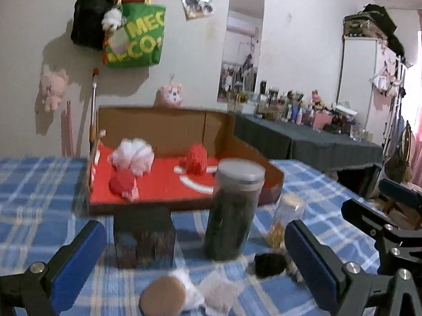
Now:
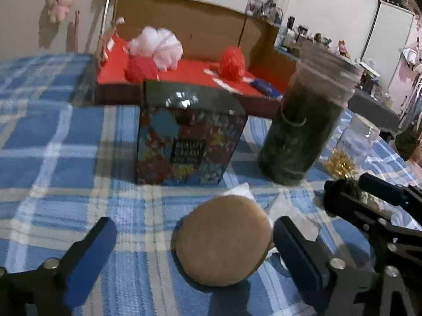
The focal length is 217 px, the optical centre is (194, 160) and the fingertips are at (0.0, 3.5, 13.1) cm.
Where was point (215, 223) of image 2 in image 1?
[158, 292]
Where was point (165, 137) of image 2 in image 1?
[130, 245]
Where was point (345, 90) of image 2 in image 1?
[255, 190]
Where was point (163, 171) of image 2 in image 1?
[134, 262]
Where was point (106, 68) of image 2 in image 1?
[94, 185]
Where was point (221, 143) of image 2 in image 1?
[164, 245]
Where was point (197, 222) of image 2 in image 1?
[150, 291]
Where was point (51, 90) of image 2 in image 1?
[57, 199]
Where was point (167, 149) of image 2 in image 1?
[133, 251]
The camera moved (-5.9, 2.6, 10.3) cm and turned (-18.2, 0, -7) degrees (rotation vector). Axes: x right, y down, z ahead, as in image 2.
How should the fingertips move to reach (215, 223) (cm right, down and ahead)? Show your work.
Match in image 1: (158, 292)
Lens distortion: too large to triangulate
Depth by eye ≈ 11.1 cm
Right of the camera = (x - centre x) * depth / focal length = (215 - 194) * 11.1 / 217 = 1.1 cm
Down from the camera = (y - centre y) * depth / focal length = (223 - 160) * 11.1 / 217 = 3.2 cm
Offset = (right, down, depth) - fingertips = (1.1, 3.2, 11.1) - (0.0, 3.5, 13.1) = (1.1, -0.3, -2.0) cm
Would the fingertips close on that exact spot? yes
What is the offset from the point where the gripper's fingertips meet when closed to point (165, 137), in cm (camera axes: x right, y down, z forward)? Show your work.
Match in image 1: (130, 245)
Lens distortion: too large to triangulate
Depth by eye ≈ 13.2 cm
Right of the camera = (x - centre x) * depth / focal length = (165 - 194) * 13.2 / 217 = -1.8 cm
Down from the camera = (y - centre y) * depth / focal length = (137 - 160) * 13.2 / 217 = -1.4 cm
Offset = (right, down, depth) - fingertips = (-1.8, -1.4, 13.2) - (0.0, 3.5, 13.1) = (-1.8, -4.9, 0.1) cm
Would the fingertips close on that exact spot? no
